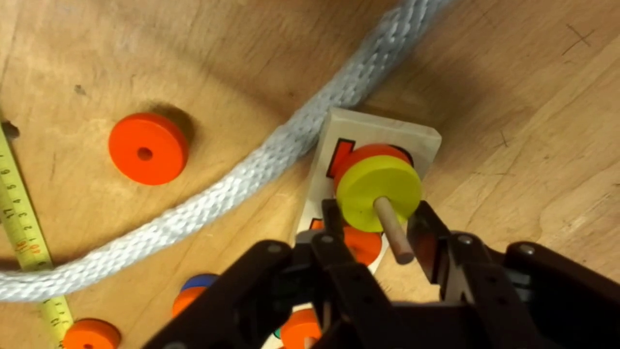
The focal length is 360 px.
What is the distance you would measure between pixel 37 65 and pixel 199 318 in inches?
6.23

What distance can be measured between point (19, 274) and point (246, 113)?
17.4 centimetres

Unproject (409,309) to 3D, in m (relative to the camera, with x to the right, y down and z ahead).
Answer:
(0.026, 0.035, 0.094)

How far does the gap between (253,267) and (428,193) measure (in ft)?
0.432

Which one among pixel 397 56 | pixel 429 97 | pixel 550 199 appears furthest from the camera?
pixel 550 199

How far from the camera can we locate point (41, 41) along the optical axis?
16.4 centimetres

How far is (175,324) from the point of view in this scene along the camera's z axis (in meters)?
0.086

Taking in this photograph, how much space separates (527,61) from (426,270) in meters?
0.111

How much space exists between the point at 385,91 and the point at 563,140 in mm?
101

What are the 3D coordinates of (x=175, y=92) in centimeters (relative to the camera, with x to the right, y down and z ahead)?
(-6.8, -4.2, 17.6)

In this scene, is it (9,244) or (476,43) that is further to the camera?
(9,244)

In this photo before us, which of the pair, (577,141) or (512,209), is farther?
(512,209)

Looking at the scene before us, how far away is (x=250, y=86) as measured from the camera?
17.5 cm

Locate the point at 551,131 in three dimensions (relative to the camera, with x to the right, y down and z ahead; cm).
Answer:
(12.6, -2.4, 18.7)

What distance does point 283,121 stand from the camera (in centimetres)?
18.4

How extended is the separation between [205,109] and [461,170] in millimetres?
142

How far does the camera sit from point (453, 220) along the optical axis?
217 millimetres

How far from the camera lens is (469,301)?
9.4 centimetres

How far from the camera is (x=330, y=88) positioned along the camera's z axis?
17.0cm

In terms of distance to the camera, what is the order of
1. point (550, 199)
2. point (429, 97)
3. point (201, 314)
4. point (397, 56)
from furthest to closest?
1. point (550, 199)
2. point (429, 97)
3. point (397, 56)
4. point (201, 314)

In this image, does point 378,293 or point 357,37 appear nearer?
point 378,293

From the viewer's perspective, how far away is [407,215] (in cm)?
16.0

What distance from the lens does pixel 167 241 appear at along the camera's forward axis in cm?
20.3
